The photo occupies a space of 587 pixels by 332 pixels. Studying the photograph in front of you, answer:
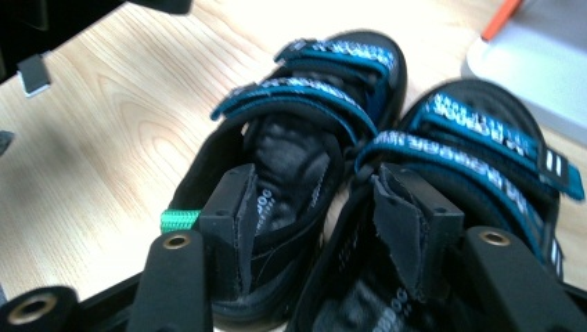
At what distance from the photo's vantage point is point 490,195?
83 mm

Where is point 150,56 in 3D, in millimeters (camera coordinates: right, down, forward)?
(-126, -97, 265)

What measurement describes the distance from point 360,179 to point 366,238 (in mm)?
35

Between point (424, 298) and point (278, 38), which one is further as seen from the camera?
point (278, 38)

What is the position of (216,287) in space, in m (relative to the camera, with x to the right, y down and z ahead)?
(-0.018, 0.029, 0.073)

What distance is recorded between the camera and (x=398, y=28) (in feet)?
0.79

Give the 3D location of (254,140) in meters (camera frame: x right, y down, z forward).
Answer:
(-0.023, -0.015, 0.175)

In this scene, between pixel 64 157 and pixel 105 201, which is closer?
pixel 105 201

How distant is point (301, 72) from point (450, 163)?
9.8cm

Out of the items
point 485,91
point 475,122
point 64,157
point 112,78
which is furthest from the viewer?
point 112,78

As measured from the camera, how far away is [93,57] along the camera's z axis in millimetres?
275

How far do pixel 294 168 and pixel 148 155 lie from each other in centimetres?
11.7

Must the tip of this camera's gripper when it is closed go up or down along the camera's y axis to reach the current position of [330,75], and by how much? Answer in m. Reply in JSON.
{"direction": "up", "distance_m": 0.052}

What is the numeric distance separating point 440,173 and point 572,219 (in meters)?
0.13

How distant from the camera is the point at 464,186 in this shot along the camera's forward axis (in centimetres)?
8.3

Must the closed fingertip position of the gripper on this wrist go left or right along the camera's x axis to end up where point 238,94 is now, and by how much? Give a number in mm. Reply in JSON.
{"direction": "left", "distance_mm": 31}

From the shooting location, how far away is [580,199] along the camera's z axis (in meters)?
0.11

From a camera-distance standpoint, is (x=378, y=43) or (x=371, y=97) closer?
(x=371, y=97)

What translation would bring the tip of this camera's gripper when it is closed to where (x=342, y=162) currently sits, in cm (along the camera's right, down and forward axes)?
(1.1, -0.8, 0.5)

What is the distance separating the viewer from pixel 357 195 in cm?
10.1

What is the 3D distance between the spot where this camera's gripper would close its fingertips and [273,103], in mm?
36

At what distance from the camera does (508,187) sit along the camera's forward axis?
8.6 centimetres

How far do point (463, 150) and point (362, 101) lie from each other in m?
0.05

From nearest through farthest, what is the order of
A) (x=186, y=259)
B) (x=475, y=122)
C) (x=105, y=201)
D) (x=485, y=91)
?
(x=186, y=259) < (x=475, y=122) < (x=485, y=91) < (x=105, y=201)

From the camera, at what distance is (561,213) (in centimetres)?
16.2

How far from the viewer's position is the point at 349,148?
12.0 centimetres

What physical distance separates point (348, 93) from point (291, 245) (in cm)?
8.0
